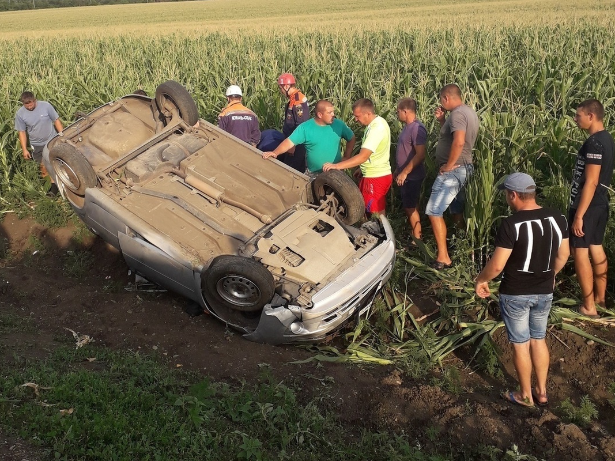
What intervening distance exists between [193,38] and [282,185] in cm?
1506

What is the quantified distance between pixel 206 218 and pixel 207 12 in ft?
146

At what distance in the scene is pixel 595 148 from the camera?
4666 millimetres

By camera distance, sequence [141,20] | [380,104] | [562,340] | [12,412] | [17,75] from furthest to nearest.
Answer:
1. [141,20]
2. [17,75]
3. [380,104]
4. [562,340]
5. [12,412]

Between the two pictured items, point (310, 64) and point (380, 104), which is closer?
point (380, 104)

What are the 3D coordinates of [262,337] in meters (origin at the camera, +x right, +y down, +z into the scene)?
(-0.41, 0.98, 4.87)

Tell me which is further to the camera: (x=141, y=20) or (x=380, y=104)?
(x=141, y=20)

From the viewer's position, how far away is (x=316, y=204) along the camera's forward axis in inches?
237

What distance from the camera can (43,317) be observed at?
213 inches

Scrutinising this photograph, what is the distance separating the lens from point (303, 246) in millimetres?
5125

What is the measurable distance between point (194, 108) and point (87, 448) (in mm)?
4732

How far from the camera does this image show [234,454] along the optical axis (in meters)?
3.34

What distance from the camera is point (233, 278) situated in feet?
15.3

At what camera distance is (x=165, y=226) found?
5.38 meters

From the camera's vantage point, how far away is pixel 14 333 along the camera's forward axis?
477 cm

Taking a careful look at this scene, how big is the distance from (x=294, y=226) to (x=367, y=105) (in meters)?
1.66

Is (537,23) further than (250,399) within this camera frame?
Yes

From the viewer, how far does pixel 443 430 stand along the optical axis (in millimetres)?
3848

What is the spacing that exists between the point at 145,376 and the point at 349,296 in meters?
1.82

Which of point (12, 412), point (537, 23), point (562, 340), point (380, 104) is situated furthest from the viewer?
point (537, 23)

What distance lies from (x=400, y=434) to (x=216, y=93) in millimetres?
7449

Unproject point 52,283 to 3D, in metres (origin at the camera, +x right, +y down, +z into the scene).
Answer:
(-3.00, 0.62, 6.26)

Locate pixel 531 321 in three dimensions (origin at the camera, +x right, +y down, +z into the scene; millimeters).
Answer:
(1732, 702, 4172)
